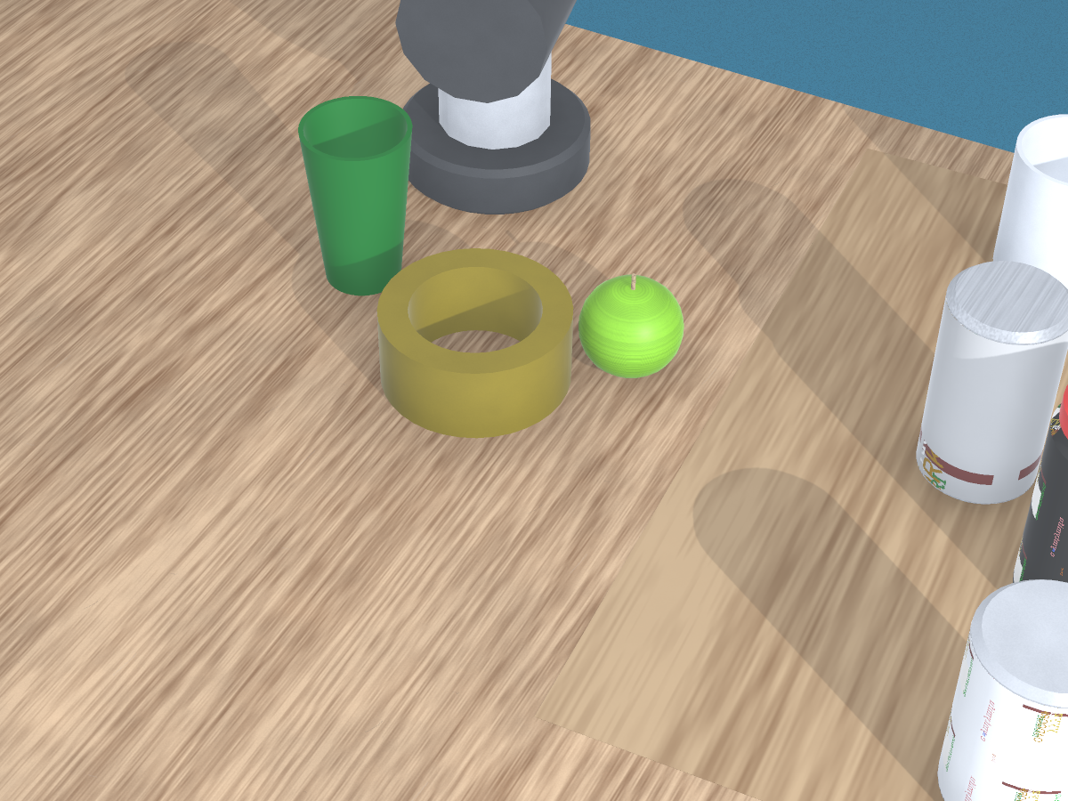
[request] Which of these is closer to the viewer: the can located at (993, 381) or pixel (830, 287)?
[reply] The can located at (993, 381), it seems.
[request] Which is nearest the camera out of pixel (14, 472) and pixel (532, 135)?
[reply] The closer one is pixel (14, 472).
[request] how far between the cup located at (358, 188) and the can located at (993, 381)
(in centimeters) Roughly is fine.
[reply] About 38 cm.
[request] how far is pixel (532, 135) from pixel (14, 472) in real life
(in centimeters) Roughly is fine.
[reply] Estimated: 39 cm.
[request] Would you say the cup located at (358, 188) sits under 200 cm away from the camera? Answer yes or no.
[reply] Yes.
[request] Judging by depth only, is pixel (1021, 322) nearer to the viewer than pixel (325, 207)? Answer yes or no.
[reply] Yes.
